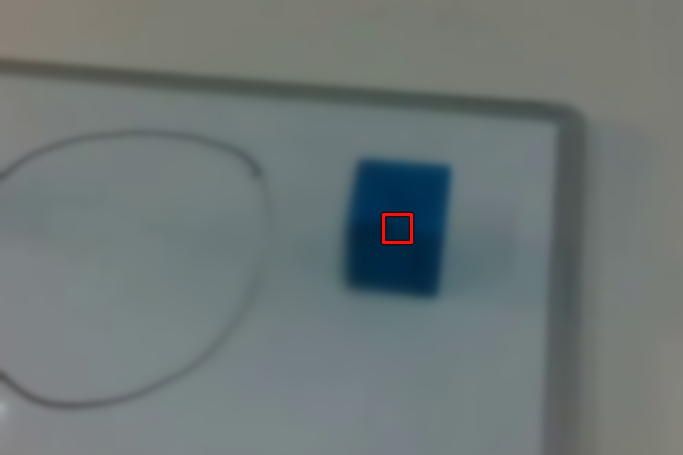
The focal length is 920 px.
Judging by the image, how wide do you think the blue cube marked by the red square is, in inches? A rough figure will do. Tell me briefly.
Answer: Maybe 2 inches.
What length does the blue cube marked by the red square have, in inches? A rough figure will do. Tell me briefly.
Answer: About 3 inches, I think.
